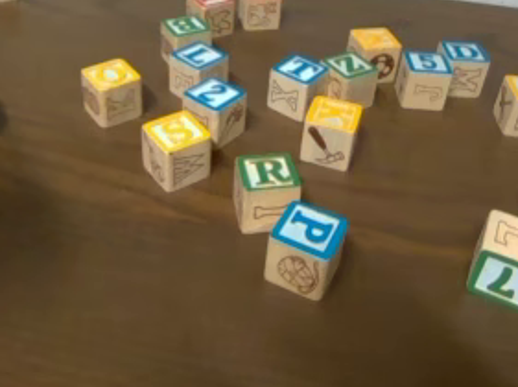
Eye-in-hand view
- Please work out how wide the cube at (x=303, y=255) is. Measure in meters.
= 0.032
